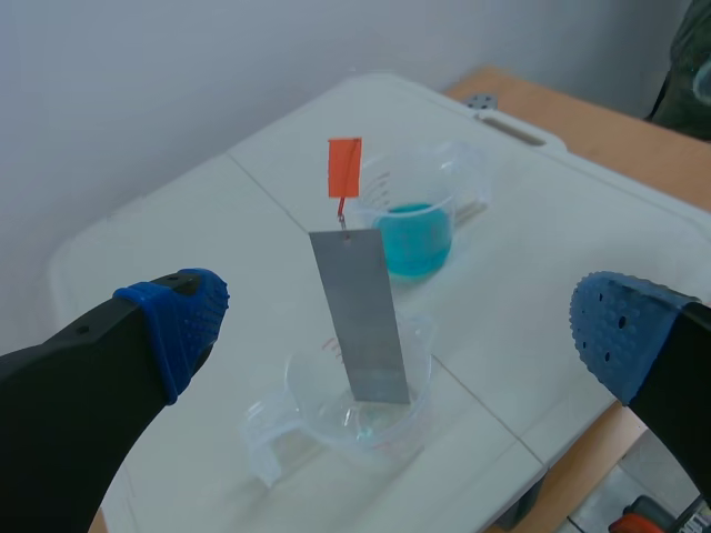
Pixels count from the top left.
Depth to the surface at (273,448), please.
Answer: 33.4 cm
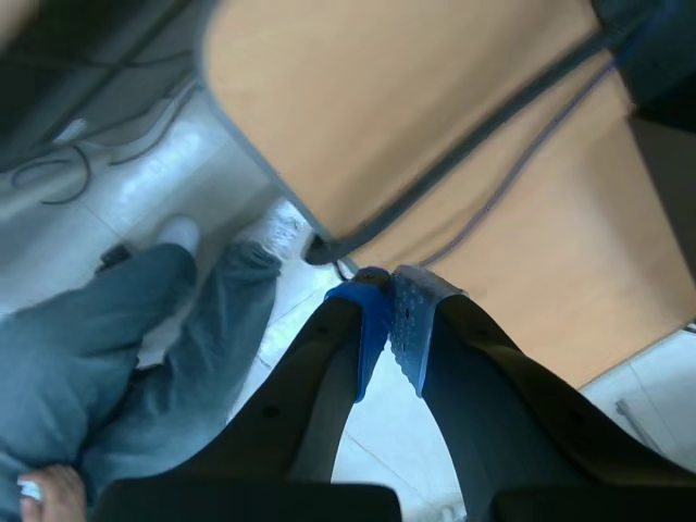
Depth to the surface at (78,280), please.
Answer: 115.9 cm
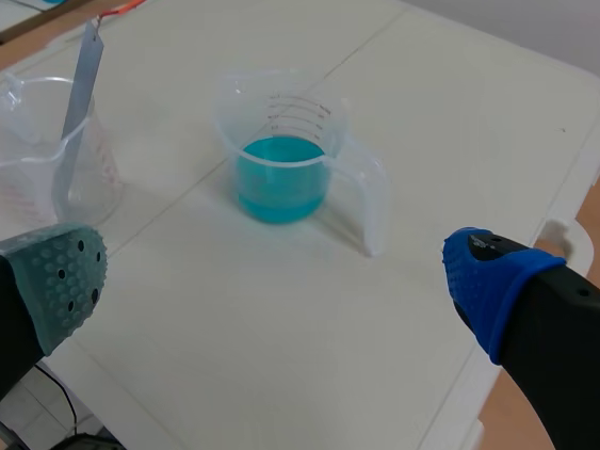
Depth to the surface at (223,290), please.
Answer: 31.3 cm
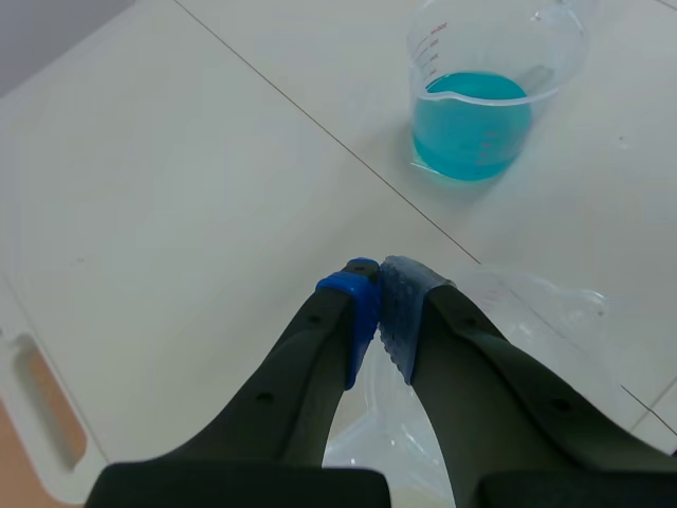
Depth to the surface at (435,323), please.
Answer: 9.8 cm
